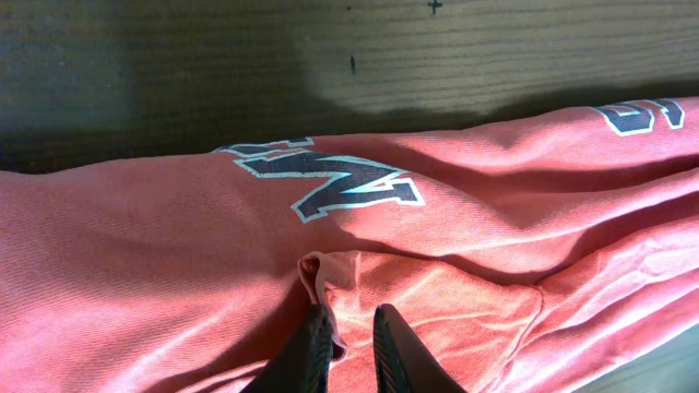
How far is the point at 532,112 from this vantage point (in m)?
0.160

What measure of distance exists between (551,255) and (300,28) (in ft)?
0.461

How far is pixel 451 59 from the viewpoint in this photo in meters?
0.139

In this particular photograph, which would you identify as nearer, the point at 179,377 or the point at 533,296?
the point at 179,377

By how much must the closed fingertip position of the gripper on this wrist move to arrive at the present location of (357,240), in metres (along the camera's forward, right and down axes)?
(0.025, 0.003, -0.019)

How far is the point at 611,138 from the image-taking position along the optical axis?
0.153 metres

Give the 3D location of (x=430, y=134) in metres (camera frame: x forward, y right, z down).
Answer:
(0.130, 0.029, -0.023)

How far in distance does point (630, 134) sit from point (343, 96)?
130 mm

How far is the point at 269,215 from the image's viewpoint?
0.110 metres

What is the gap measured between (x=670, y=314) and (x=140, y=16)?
0.983ft

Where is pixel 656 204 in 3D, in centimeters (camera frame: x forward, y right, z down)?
(17.2, 14.9, 0.4)

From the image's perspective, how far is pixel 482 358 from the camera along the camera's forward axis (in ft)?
0.518

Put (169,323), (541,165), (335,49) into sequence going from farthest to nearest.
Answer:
(541,165), (335,49), (169,323)

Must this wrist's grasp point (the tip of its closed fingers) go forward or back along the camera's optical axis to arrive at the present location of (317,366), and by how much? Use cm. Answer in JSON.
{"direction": "back", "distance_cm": 1.8}

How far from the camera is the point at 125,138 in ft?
0.366

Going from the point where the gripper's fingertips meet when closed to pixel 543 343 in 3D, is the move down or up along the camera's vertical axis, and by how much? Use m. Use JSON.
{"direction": "down", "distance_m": 0.039}

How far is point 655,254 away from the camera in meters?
0.175

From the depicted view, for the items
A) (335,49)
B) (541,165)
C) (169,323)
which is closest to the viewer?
(169,323)

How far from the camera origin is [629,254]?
0.168 m

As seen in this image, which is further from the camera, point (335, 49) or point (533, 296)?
point (533, 296)

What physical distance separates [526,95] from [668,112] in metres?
0.068

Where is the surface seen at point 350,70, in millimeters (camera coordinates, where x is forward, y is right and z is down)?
(128, -1, -46)

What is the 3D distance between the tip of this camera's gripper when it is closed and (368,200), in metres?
0.040

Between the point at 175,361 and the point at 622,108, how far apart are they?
20.0cm

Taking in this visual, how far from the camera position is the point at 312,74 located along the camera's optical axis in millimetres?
124

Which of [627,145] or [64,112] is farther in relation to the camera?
[627,145]

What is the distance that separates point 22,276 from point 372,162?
0.326 ft
